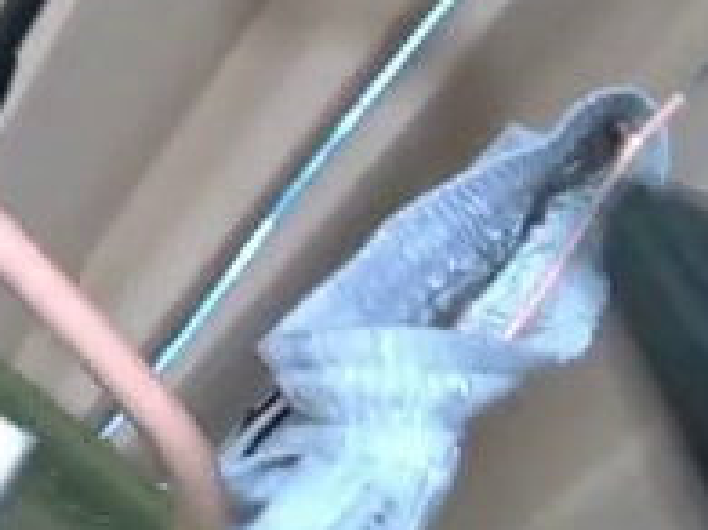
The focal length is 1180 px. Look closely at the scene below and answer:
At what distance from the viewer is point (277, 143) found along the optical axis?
0.788 meters

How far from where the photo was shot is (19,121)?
862mm

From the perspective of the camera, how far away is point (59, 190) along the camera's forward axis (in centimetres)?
87.1

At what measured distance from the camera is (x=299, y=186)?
32.13 inches

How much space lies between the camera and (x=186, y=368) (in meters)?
0.924

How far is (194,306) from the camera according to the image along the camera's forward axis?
0.882 meters

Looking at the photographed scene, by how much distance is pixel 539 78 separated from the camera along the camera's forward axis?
735 millimetres

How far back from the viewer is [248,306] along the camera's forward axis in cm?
87.9
